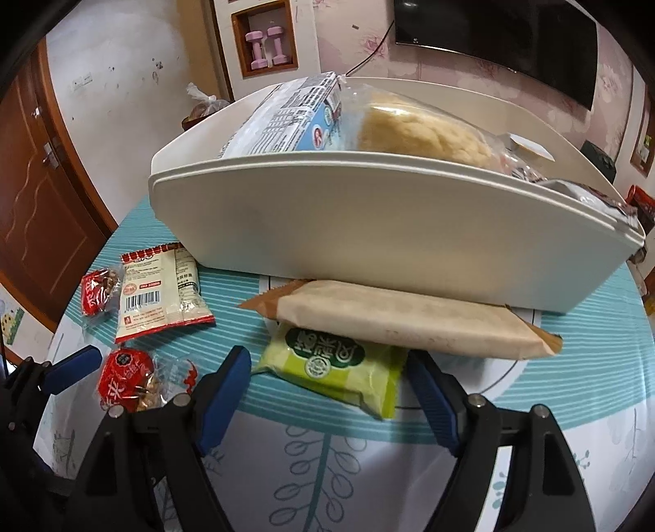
Prompt: Is a white bin in the frame? Answer in JSON.
Response: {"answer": true}

Prompt: the depth at the green packet? Measure in millimeters. Answer in JSON.
Response: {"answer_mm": 110}

Prompt: Locate a barcoded blue pack and estimate the distance from the camera (millimeters). Answer in JSON.
Response: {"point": [295, 119], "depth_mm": 128}

Prompt: What's the distance to the spot at (343, 363) from the camera position? Measure in millimeters. Answer in JSON.
Response: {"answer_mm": 110}

Prompt: What's the distance from my viewpoint to the spot at (443, 413)? Measure in millimeters. Answer in JSON.
Response: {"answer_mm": 71}

